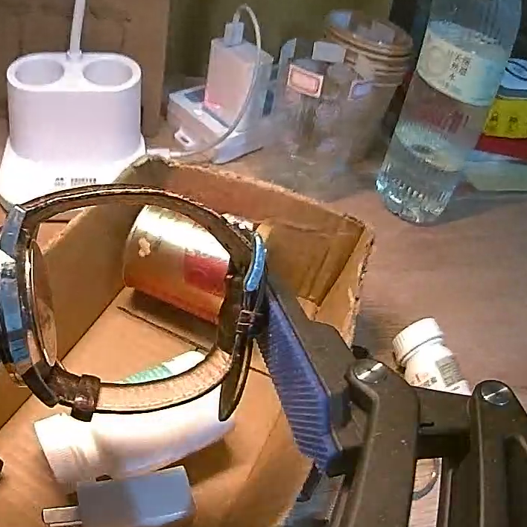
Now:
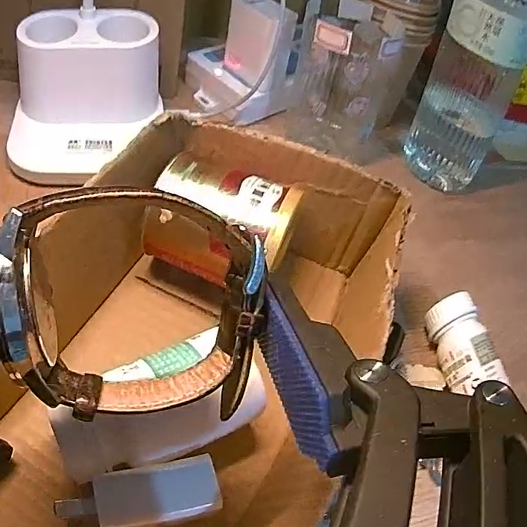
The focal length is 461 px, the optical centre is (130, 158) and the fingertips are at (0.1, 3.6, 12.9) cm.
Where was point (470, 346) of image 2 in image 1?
[436, 369]
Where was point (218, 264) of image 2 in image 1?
[192, 294]
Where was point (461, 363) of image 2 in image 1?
[427, 384]
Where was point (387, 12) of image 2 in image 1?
[359, 54]
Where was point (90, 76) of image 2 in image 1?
[76, 116]
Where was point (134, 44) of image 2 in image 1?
[117, 87]
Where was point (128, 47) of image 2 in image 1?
[112, 90]
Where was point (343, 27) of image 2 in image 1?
[315, 70]
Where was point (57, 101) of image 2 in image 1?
[44, 139]
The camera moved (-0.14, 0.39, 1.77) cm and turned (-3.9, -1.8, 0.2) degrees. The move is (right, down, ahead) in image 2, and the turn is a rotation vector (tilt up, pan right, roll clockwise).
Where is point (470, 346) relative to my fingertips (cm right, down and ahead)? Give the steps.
Same point in image 1: (436, 369)
Lens distortion: too large to triangulate
Depth ≈ 16.2 cm
Right of the camera ≈ 16.2 cm
Down from the camera ≈ 9.0 cm
Offset = (right, down, depth) − fingertips = (16.2, 9.0, 16.2) − (0.1, 3.6, 12.9) = (16.1, 5.4, 3.3) cm
Would the fingertips close on that exact spot? no
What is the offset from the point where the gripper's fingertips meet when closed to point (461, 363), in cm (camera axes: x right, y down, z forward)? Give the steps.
Same point in image 1: (427, 384)
Lens distortion: too large to triangulate
Depth ≈ 16.1 cm
Right of the camera ≈ 15.8 cm
Down from the camera ≈ 9.8 cm
Offset = (right, down, depth) − fingertips = (15.8, 9.8, 16.1) − (0.1, 3.6, 12.9) = (15.7, 6.2, 3.2) cm
Would the fingertips close on that exact spot? no
